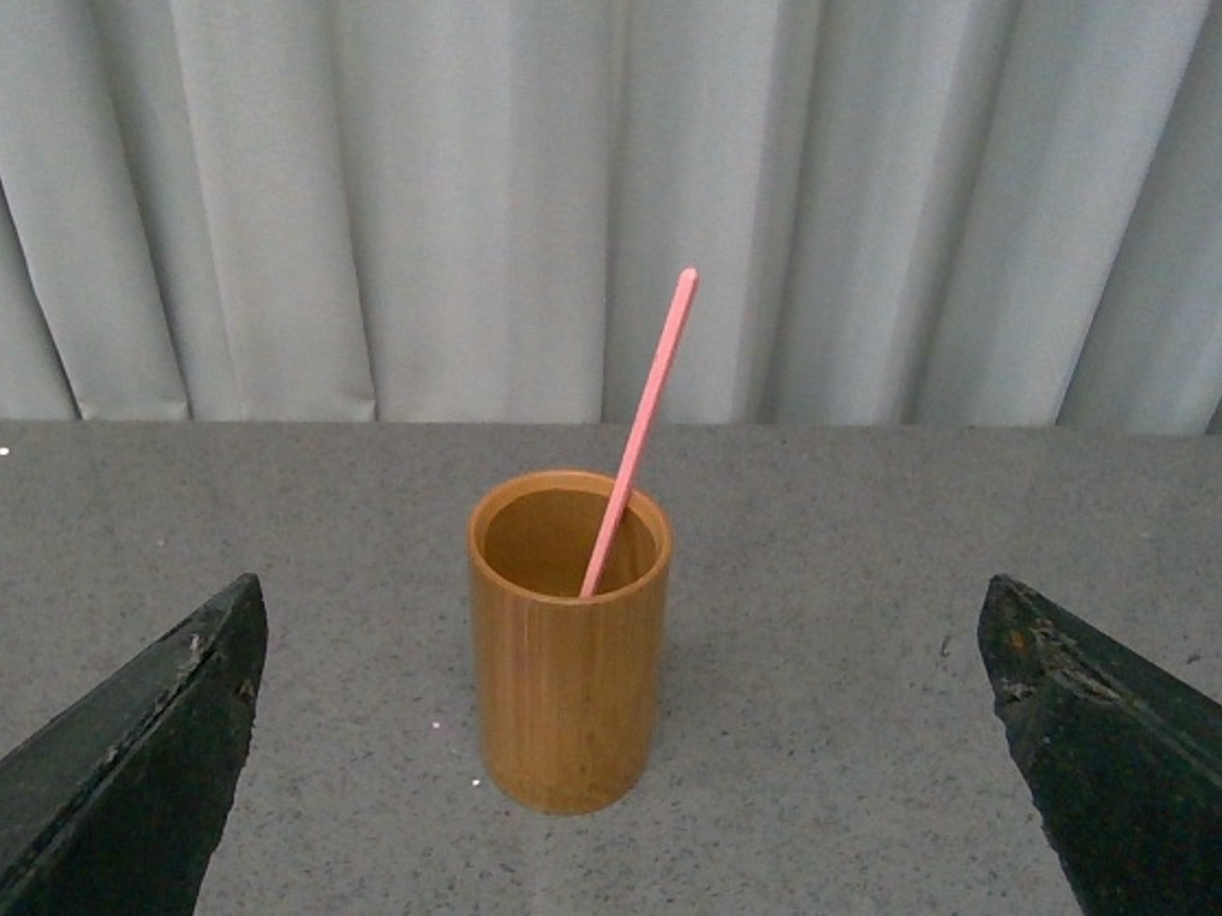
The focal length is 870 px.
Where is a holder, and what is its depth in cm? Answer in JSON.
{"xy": [571, 678], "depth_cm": 33.7}
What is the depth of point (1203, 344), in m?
0.636
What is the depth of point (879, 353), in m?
0.643
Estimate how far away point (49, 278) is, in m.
0.590
